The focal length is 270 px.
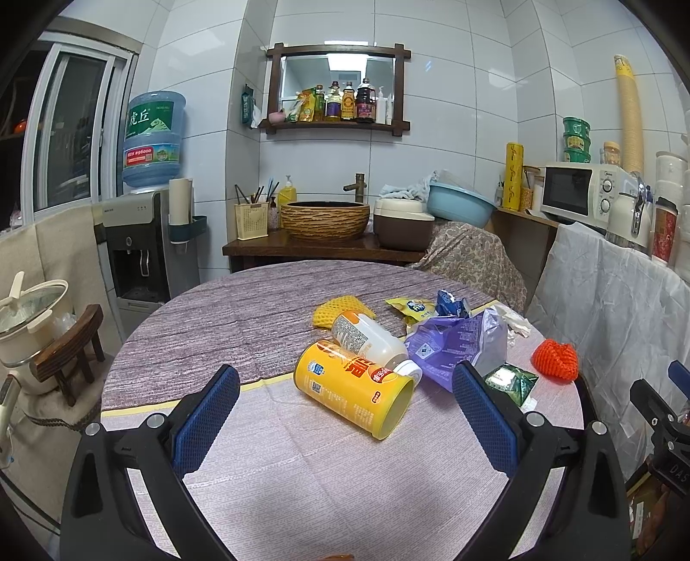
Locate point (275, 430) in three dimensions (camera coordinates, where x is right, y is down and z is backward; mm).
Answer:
(-73, 146, -241)

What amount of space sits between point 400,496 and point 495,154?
5.284 feet

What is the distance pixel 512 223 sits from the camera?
1295 millimetres

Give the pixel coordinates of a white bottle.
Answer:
(367,341)

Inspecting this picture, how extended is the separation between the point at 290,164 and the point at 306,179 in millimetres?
127

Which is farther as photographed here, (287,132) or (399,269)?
(287,132)

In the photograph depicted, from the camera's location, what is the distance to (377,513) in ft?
0.53

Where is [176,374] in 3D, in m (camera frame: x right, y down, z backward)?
(-0.229, 0.115, -0.292)

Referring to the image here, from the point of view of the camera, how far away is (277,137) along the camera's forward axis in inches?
47.63

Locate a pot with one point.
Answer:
(42, 345)

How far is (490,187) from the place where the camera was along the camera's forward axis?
127.3cm

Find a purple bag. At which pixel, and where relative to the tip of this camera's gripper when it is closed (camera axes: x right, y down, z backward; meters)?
(457, 345), offset (0.131, 0.031, -0.155)

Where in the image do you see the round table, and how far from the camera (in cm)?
[301, 475], 19.4 cm

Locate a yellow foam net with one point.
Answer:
[340,309]

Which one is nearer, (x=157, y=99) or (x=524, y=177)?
(x=157, y=99)

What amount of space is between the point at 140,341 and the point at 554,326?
1.12 metres

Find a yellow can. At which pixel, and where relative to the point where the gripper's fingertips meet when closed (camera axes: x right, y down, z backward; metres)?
[354,389], offset (0.008, 0.057, -0.101)

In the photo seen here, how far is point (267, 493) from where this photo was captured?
0.17 meters

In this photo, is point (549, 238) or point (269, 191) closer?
point (549, 238)

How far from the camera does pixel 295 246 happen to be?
98.1cm

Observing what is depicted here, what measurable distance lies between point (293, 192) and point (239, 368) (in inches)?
44.87

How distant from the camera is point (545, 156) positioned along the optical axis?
930mm

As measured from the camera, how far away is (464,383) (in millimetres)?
96
